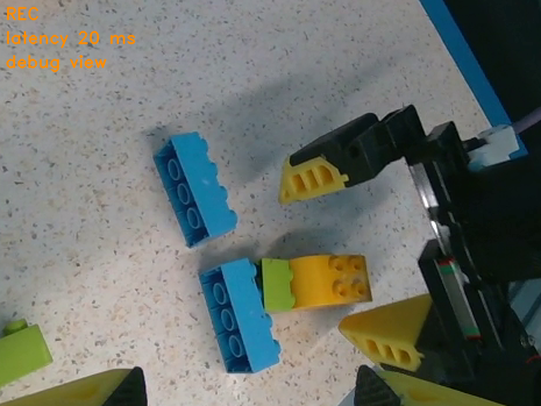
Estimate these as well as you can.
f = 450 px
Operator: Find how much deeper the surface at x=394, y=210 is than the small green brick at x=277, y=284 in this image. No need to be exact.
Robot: Approximately 0.12 m.
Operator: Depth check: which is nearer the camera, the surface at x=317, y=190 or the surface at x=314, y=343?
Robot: The surface at x=317, y=190.
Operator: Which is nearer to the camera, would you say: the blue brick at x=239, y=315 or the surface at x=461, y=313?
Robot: The surface at x=461, y=313.
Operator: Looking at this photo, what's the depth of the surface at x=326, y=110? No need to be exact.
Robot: Approximately 0.39 m.
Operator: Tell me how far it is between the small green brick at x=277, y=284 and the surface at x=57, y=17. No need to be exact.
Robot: Approximately 0.21 m.
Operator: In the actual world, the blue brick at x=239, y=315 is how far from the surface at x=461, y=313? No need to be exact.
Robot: Approximately 0.11 m.
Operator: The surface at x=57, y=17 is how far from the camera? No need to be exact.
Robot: Approximately 0.28 m.
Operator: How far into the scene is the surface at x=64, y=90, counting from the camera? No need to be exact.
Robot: Approximately 0.27 m.
